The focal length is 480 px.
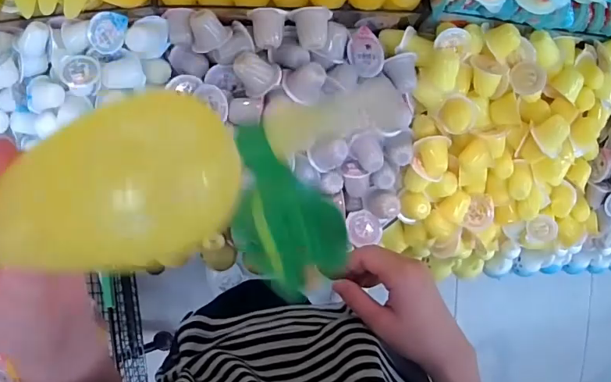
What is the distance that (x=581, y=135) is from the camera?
549 millimetres

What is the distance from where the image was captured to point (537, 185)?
55.8 cm

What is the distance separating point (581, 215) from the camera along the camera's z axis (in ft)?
1.94

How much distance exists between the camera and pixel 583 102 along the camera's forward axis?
0.53m

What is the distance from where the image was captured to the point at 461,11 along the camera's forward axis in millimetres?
486

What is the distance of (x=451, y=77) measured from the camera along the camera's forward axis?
1.675ft

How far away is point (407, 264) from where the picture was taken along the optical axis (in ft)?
1.38
